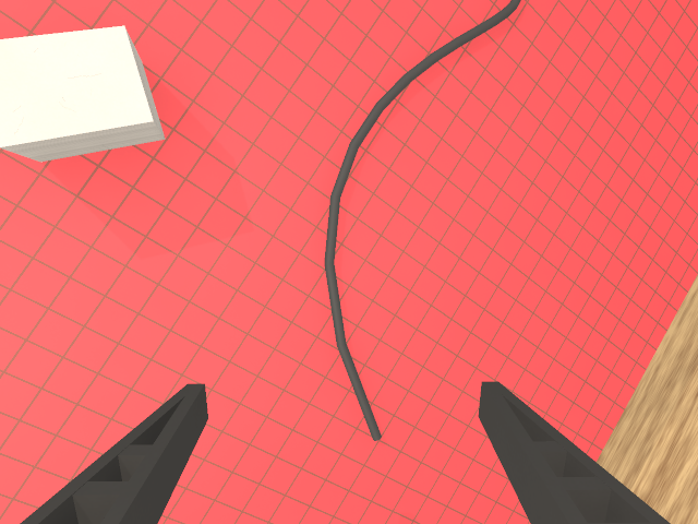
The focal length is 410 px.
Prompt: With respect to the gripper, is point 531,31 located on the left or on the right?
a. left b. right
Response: b.

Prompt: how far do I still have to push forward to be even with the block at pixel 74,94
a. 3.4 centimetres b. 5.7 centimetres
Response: b.

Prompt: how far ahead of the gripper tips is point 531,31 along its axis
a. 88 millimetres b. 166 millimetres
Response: b.

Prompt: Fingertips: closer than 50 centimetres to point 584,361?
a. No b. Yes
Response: b.

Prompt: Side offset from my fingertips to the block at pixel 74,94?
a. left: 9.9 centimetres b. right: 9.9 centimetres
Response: a.

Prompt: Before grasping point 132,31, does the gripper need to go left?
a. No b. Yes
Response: b.

